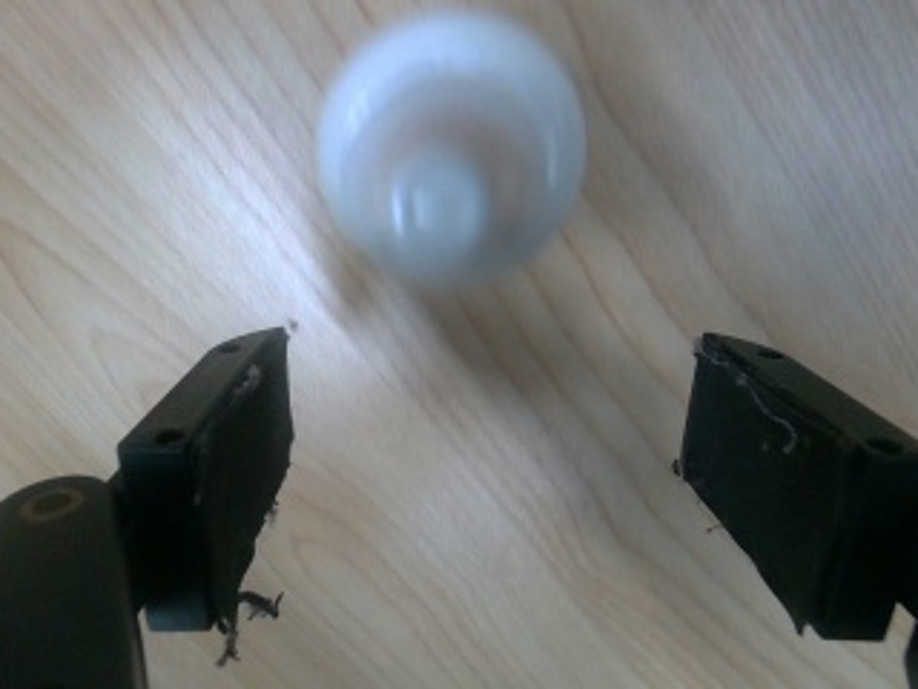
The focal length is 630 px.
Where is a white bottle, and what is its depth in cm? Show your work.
Position in the image: (451, 127)
Opposite edges: (319, 147), (583, 147)
Size in the image = 583 − 319 = 264 px
Real size ≈ 4.9 cm
Depth = focal length × real size ÷ size in the image = 630 × 4.9 ÷ 264 = 11.7 cm
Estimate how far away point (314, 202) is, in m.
0.122
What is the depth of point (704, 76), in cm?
11.0
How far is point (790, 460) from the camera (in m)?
0.076
